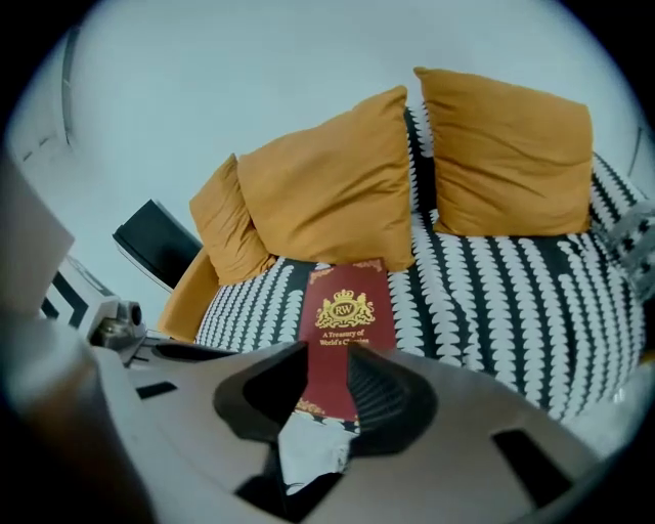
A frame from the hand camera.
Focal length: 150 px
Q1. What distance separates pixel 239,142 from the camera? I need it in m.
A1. Estimated at 0.431m.

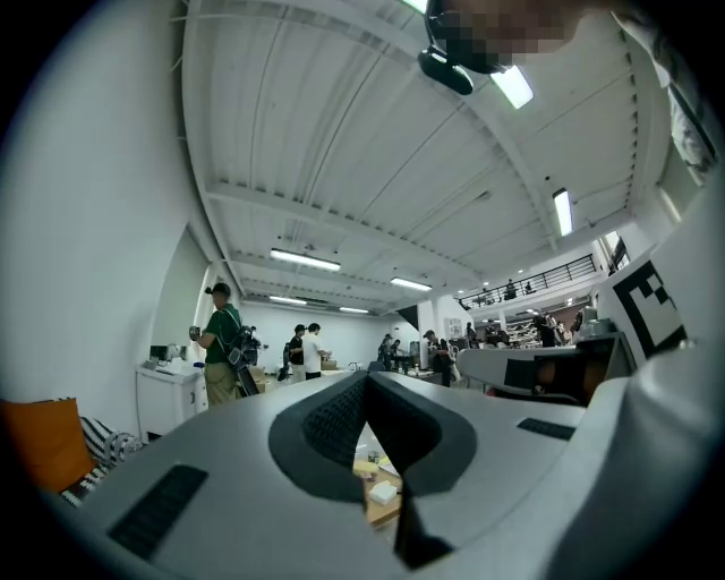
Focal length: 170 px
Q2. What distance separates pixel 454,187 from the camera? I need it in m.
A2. Estimated at 1.711m.

